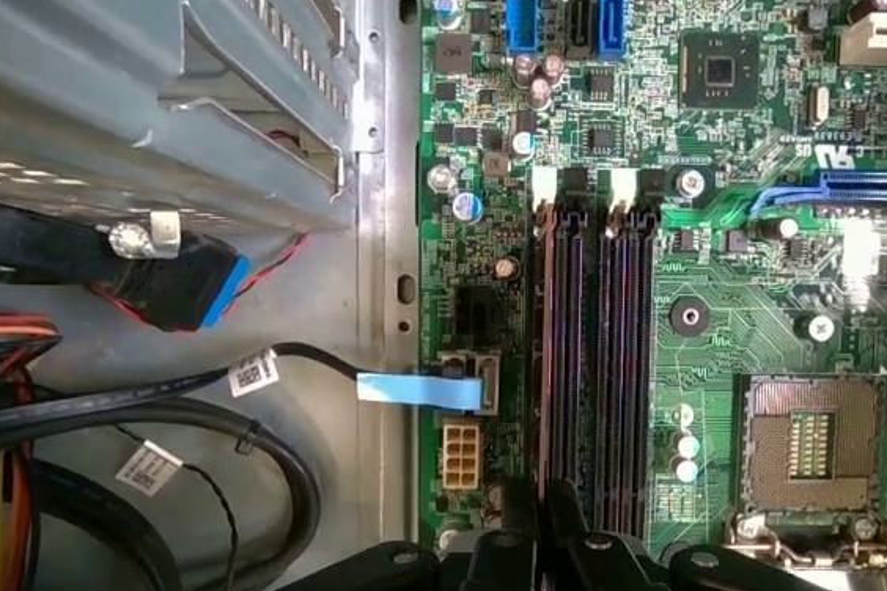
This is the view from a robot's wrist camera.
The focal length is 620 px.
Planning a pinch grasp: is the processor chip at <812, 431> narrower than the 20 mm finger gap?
No.
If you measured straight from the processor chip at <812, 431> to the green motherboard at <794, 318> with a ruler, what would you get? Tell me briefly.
Approximately 35 mm.
